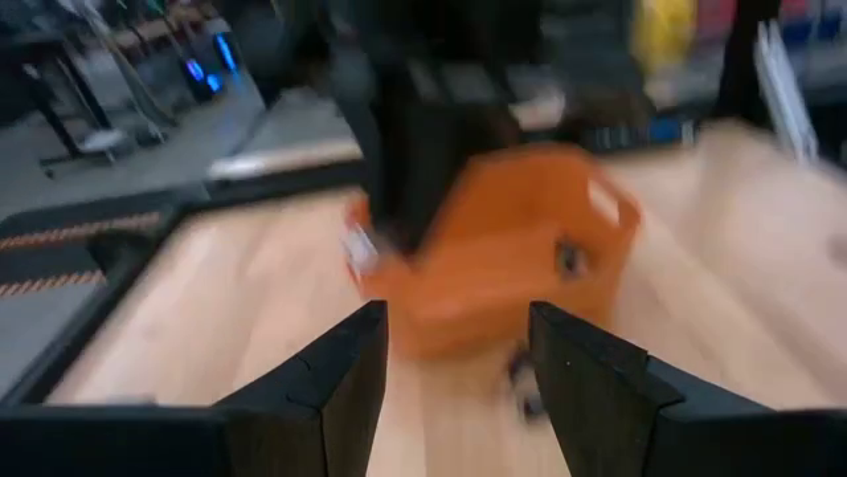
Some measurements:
Prompt: Estimate the left/right move needed to align the gripper with the orange tray at x=490, y=259.
Response: It comes to 4.6 centimetres to the right.

Prompt: Question for the scene: gripper goes 55 centimetres ahead in its facing direction — is the orange tray at x=490, y=259 still beyond it?
Response: No

